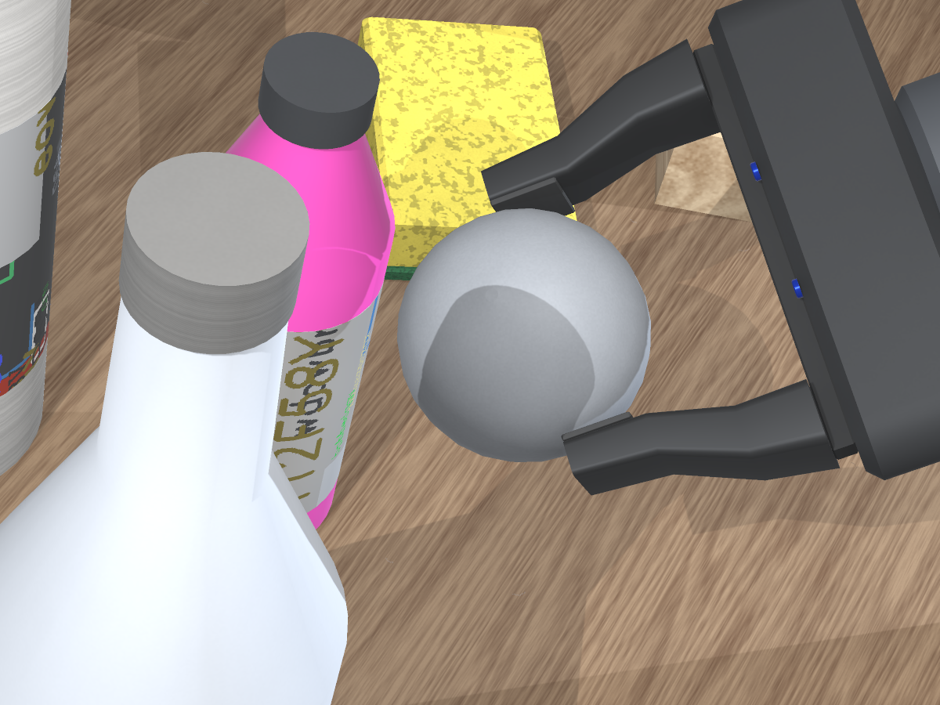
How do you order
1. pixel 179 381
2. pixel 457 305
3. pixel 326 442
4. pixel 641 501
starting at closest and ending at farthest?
1. pixel 179 381
2. pixel 457 305
3. pixel 326 442
4. pixel 641 501

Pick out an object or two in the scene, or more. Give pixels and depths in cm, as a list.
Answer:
- ball (522, 334): 56.7 cm

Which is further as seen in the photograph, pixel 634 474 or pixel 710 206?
pixel 710 206

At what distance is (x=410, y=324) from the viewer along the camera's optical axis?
0.584 meters

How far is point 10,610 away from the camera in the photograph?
43.5cm

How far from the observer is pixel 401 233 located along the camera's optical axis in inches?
30.07

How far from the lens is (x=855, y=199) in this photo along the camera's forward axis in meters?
0.573

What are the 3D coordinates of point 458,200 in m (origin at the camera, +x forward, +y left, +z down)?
(0.770, 0.004, -0.051)

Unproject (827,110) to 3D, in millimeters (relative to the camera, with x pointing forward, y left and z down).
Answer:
(582, -91, -62)

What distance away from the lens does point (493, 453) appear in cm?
59.0

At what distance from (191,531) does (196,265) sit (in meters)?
0.066

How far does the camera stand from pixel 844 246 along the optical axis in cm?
57.0

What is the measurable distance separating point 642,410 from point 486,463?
0.062 meters

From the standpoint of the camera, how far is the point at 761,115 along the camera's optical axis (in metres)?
0.586

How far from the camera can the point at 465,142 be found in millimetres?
789

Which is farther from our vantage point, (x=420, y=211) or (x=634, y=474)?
(x=420, y=211)

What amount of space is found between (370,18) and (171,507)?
0.441 metres

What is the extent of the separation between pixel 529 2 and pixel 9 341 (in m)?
0.314
